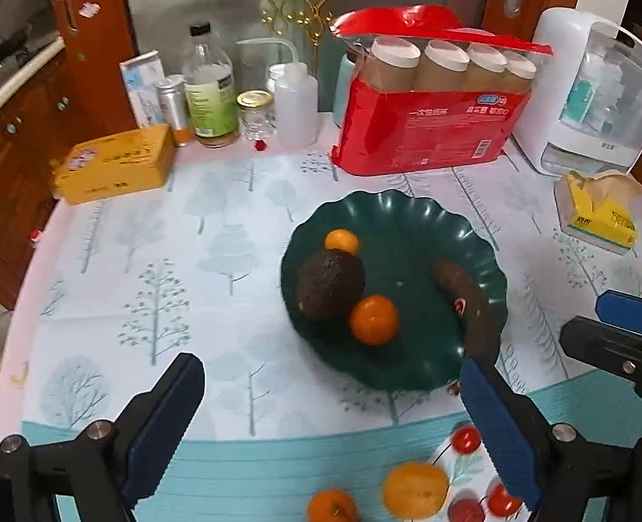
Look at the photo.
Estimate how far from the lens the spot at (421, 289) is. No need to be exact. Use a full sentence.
Measured from the camera, the spot at (421, 289) is 37 centimeters away.
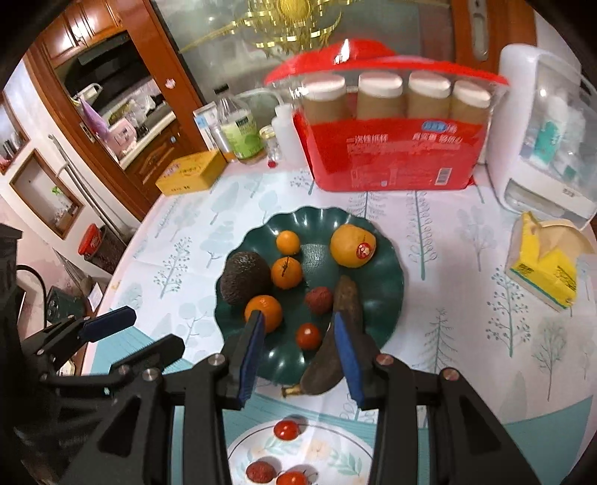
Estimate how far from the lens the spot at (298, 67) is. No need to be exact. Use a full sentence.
Measured from the camera, the spot at (298, 67) is 20 centimeters away.
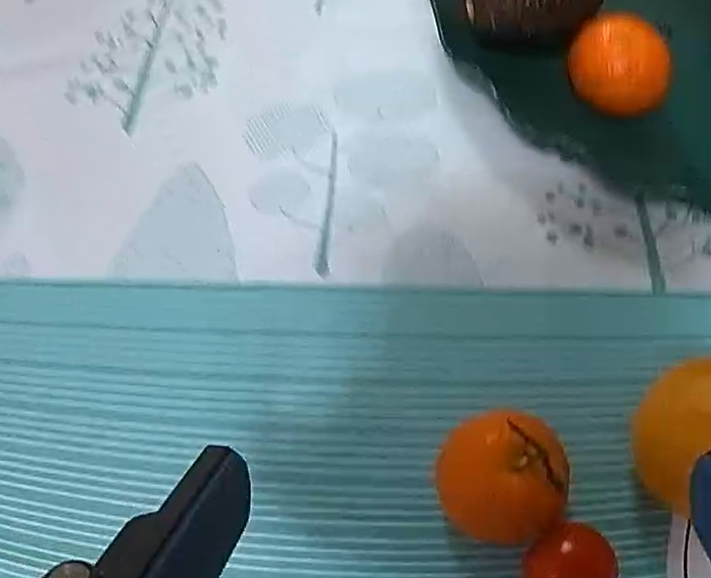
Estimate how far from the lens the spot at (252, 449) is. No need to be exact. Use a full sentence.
Measured from the camera, the spot at (252, 449) is 20 centimeters away.
